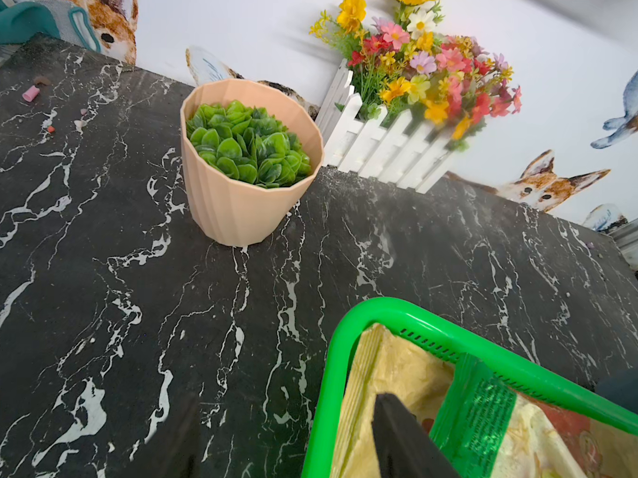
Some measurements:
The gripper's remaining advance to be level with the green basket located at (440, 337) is 14.7 centimeters.
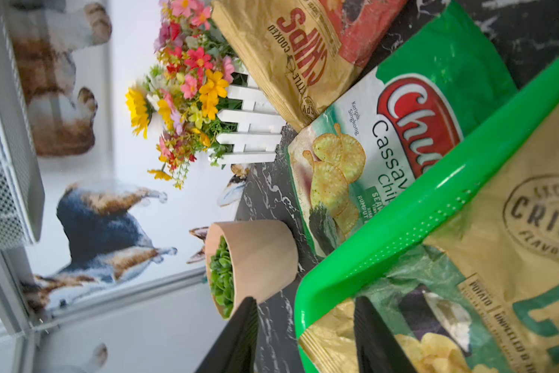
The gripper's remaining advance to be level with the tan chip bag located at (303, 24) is 35.1 centimeters.
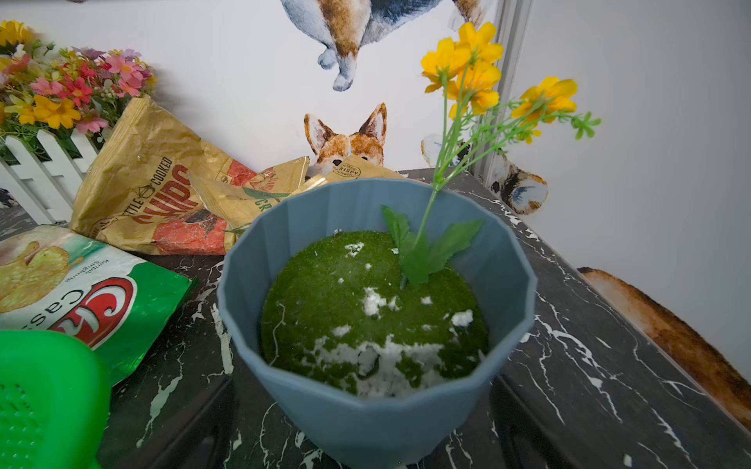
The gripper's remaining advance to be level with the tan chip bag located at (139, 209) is 28.0 centimeters.
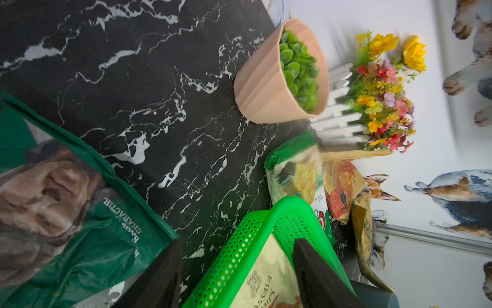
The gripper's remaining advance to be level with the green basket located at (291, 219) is 15.0 centimeters.
